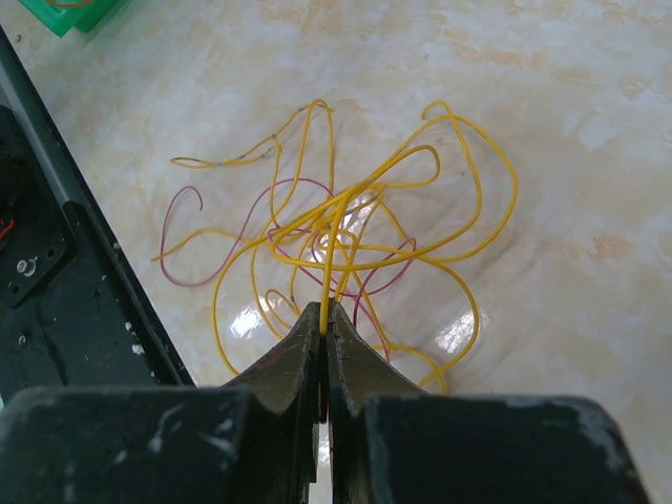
How far is the worktop at (588, 126) from the point at (66, 352)?
Options: 63.6 centimetres | 34.1 centimetres
Answer: 34.1 centimetres
If you stretched a string from the point at (331, 324) straight to the point at (112, 172), how long would it be?
Options: 14.6 centimetres | 27.0 centimetres
Answer: 27.0 centimetres
From the camera's point of view, is the point at (331, 324) or the point at (395, 299) farther away?
Options: the point at (331, 324) | the point at (395, 299)
Answer: the point at (395, 299)
Estimate the distance from the camera to the worktop at (588, 126).
Options: 5.8 centimetres | 19.5 centimetres | 10.6 centimetres
Answer: 19.5 centimetres
Please report the distance between the lens and the point at (112, 172).
Options: 18.1 centimetres | 53.2 centimetres | 31.1 centimetres
Answer: 31.1 centimetres
